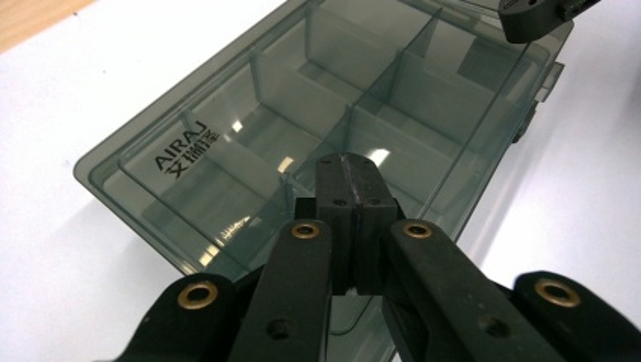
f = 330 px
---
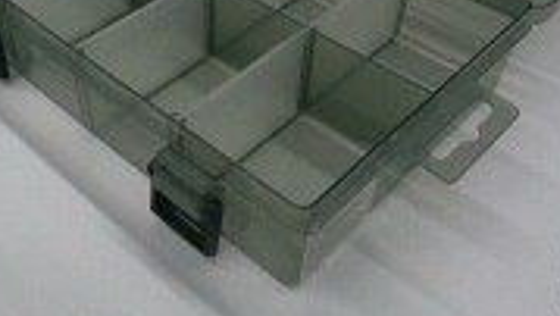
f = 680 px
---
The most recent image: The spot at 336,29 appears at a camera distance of 249 millimetres.
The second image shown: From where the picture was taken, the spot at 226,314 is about 204 millimetres away.
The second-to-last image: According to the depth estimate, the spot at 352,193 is 90 millimetres from the camera.
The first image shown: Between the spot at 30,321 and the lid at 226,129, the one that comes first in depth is the spot at 30,321.
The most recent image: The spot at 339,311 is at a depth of 209 millimetres.
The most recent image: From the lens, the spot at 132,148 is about 232 millimetres away.
